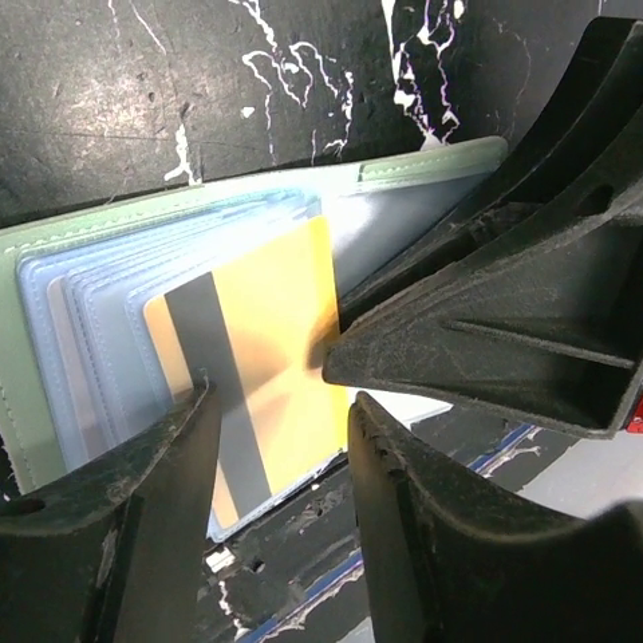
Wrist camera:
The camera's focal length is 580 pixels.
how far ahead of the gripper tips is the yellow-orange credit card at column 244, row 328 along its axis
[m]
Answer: 0.013 metres
